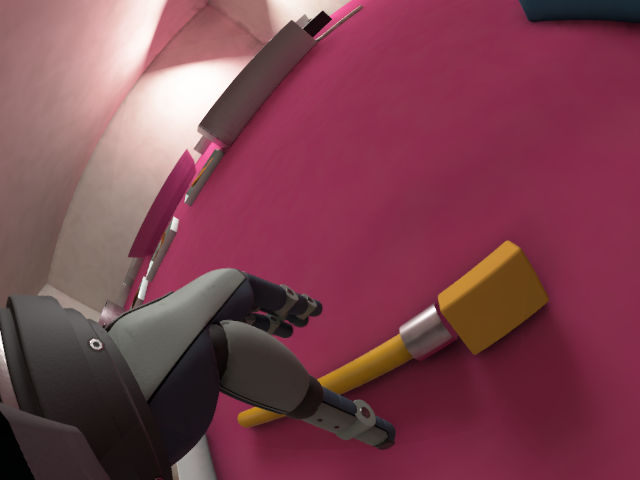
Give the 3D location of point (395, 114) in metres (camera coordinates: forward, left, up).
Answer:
(0.301, -0.095, 0.158)

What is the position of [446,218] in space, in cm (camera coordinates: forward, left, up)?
(18.3, -9.4, 1.6)

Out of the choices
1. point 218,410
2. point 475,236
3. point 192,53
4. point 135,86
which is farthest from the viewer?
point 192,53

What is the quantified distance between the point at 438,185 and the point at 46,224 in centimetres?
503.9

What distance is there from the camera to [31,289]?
2.648 m

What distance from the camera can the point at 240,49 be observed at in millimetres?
3916

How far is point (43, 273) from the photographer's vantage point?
10.169 ft

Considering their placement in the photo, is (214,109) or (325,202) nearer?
(325,202)

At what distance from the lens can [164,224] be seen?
2394 mm

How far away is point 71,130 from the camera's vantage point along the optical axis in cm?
216.4

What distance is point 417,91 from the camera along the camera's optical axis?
0.290 meters

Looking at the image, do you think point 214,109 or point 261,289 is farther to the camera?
point 214,109

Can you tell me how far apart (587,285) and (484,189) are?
0.101m

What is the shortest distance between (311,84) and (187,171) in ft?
7.191

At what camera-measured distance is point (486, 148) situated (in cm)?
17.9

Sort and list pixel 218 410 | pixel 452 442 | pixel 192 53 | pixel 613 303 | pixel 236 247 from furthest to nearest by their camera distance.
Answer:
1. pixel 192 53
2. pixel 236 247
3. pixel 218 410
4. pixel 452 442
5. pixel 613 303

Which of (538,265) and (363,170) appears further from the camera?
(363,170)

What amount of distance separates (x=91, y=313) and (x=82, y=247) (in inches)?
55.67

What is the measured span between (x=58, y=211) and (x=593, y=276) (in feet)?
17.744

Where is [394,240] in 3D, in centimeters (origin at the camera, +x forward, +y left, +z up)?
(21.2, -6.1, 0.0)

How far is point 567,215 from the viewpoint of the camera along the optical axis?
0.112 metres

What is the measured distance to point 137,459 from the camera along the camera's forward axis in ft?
0.092

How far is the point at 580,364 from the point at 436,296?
103 millimetres
